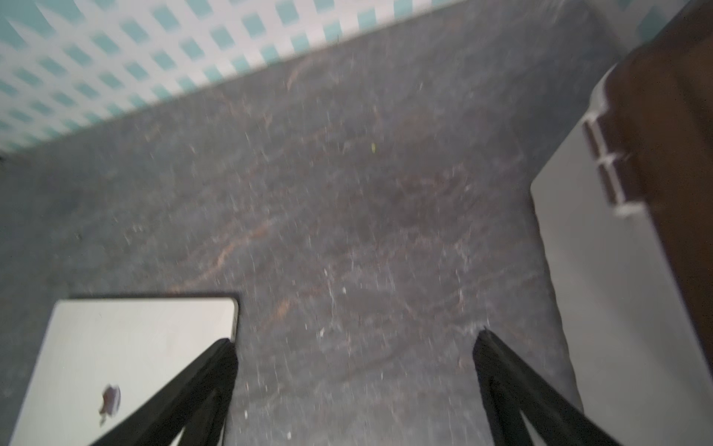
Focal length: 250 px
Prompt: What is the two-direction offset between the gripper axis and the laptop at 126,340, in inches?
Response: Left by 12 inches and down by 8 inches

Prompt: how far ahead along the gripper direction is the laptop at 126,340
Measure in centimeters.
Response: 16 centimeters

